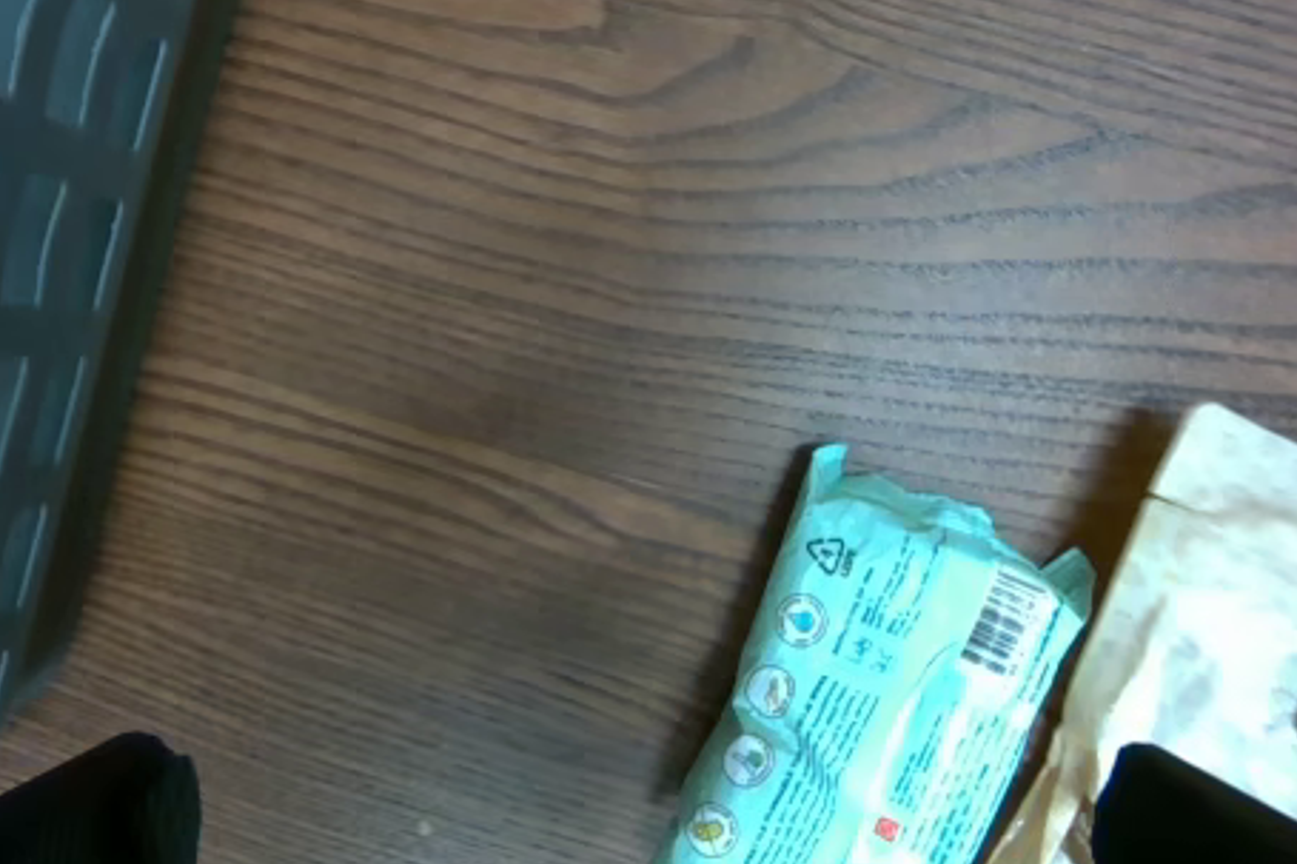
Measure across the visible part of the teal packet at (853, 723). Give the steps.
Physical span: about 7.1 cm
Opposite edges: (740, 676), (1006, 786)
Span in pixels = sqrt((1006 - 740)^2 + (786 - 676)^2) = 288 px
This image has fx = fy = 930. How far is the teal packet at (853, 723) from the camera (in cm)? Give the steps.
Depth = focal length * physical span / span in pixels = 930 * 7.1 / 288 = 22.9 cm
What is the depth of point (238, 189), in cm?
25.2
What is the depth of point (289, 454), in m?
0.257
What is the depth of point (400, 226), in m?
0.250
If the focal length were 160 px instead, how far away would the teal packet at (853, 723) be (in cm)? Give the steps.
Depth = focal length * physical span / span in pixels = 160 * 7.1 / 288 = 3.9 cm
